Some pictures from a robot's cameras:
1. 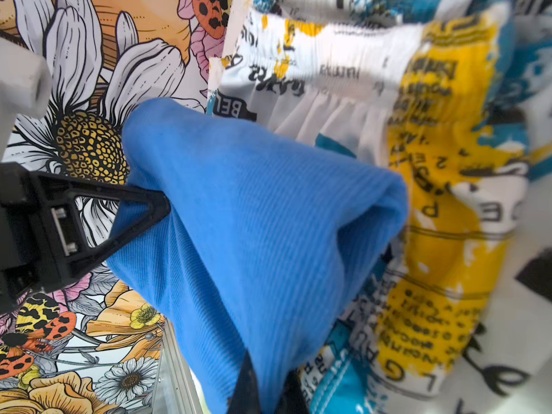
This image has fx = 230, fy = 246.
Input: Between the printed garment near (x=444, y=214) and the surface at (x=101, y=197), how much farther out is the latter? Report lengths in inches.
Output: 3.5 inches.
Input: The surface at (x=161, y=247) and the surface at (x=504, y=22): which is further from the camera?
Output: The surface at (x=161, y=247).
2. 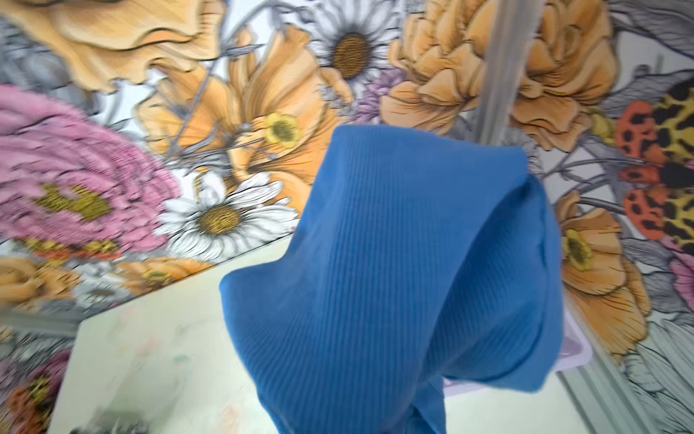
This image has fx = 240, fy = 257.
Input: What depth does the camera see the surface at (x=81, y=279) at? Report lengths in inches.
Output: 23.3 inches.
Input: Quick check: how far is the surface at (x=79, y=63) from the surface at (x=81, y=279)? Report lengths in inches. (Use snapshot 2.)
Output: 21.6 inches.
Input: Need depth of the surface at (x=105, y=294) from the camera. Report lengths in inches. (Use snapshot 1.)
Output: 15.1 inches.
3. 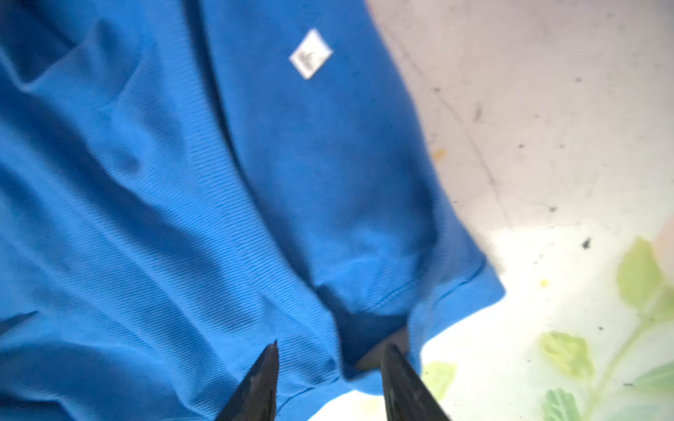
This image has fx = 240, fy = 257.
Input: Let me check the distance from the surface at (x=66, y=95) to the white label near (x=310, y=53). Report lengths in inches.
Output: 4.5 inches.
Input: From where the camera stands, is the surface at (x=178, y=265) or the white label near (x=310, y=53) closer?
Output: The white label near (x=310, y=53).
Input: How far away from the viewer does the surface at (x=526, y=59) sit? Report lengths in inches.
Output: 4.0 inches.
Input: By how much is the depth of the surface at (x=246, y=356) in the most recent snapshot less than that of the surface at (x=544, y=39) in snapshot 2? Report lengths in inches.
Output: 6.4 inches.
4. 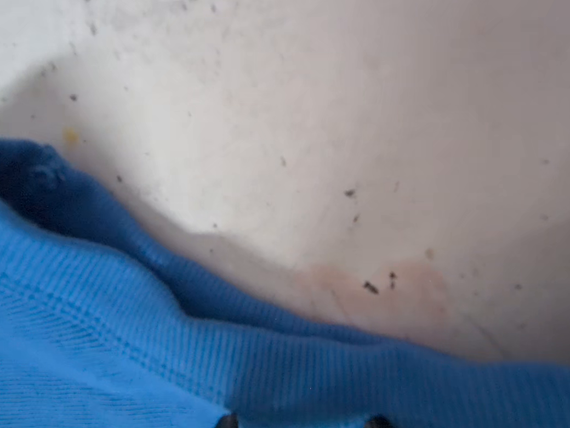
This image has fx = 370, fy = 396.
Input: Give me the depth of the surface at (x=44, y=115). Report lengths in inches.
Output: 3.9 inches.
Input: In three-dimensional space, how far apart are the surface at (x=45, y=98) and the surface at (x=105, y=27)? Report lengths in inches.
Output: 1.0 inches.
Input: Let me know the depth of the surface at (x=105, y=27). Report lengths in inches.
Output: 3.4 inches.
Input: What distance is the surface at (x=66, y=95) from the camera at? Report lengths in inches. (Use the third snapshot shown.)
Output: 4.4 inches.
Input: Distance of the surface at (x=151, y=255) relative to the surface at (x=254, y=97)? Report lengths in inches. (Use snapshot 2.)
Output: 18.3 inches.
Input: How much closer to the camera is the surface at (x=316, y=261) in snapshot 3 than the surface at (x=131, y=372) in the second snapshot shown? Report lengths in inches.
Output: 18.4 inches.
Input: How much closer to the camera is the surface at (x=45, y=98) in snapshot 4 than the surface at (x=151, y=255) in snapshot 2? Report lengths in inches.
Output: 18.9 inches.
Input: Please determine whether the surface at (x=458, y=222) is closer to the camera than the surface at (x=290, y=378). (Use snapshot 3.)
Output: Yes.
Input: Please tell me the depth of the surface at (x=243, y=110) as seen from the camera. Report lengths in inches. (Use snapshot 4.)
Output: 3.3 inches.
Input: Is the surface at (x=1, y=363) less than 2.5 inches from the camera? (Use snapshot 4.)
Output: No.
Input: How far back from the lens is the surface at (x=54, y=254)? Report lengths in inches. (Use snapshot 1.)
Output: 5.6 inches.
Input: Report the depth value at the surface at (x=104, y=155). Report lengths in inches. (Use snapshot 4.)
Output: 3.8 inches.
